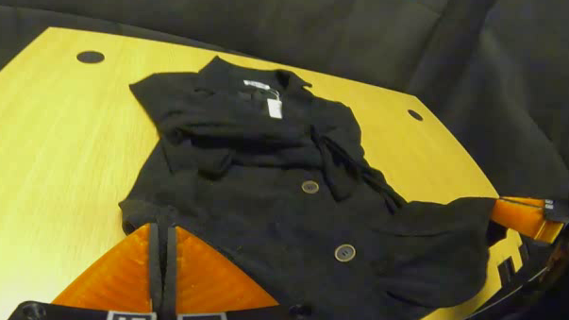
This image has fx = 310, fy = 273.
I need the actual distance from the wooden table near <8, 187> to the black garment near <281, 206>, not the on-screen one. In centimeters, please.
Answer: around 28 centimeters
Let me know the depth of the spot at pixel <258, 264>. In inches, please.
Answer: around 10 inches
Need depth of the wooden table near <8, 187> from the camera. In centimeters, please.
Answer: around 19 centimeters
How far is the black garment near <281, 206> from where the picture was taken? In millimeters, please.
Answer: around 327 millimeters
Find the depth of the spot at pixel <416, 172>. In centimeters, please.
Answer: around 53 centimeters
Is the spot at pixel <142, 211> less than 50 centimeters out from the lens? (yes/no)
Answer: yes
